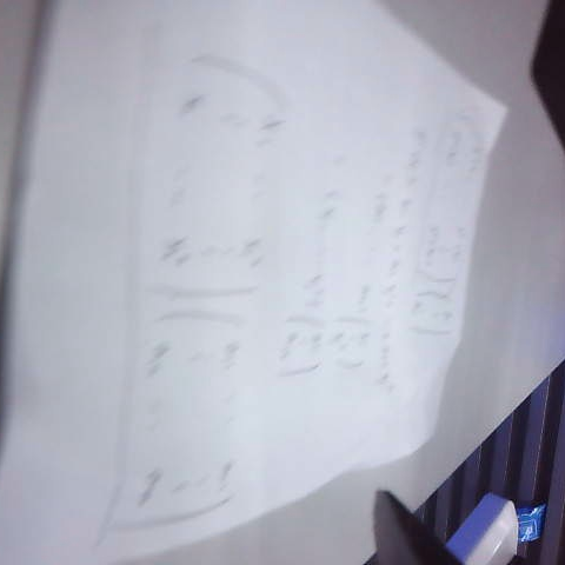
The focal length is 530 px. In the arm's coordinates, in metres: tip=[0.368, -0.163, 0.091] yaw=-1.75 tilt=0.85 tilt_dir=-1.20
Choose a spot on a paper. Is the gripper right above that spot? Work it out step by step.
Paper: at (306, 155)
Spot straight below the gripper: (14, 406)
Offset right in the picture ≈ 0.115 m
Offset up in the picture ≈ 0.077 m
Picture right, in the arm's axes = (cos(yaw), sin(yaw)) = (cos(-1.75), sin(-1.75)) = (-0.178, -0.984)
Picture up, in the arm's axes = (-sin(yaw), cos(yaw)) = (0.984, -0.178)
Move = offset right × picture right + offset up × picture up = 0.115 × (-0.178, -0.984) + 0.077 × (0.984, -0.178) = (0.055, -0.127) m
Target = tip + move = (0.368, -0.163) + (0.055, -0.127) = (0.423, -0.290) m
Distance to move = √(0.055² + (-0.127)²) = 0.138 m
Lined up (within 0.02 m)? 0.138 ≥ 0.02, so no
